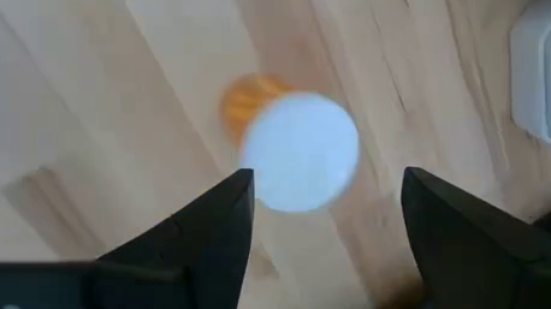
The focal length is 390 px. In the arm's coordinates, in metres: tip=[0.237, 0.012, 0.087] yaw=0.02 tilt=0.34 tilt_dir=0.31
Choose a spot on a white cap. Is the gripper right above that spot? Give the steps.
White cap: pixel (301, 141)
Going straight down, the gripper lands at: (291, 145)
Offset right in the image ≈ 0.004 m
Offset up in the image ≈ 0.002 m
Image right, in the arm's axes = (cos(yaw), sin(yaw)) = (cos(0.02), sin(0.02)) = (1.000, 0.020)
Image up, in the arm's axes = (-sin(yaw), cos(yaw)) = (-0.020, 1.000)
Move = offset right × image right + offset up × image up = 0.004 × (1.000, 0.020) + 0.002 × (-0.020, 1.000) = (0.004, 0.002) m
New position = tip + move = (0.237, 0.012) + (0.004, 0.002) = (0.241, 0.014) m
Distance to move = √(0.004² + 0.002²) = 0.004 m
Lined up (within 0.02 m)? 0.004 < 0.02, so yes
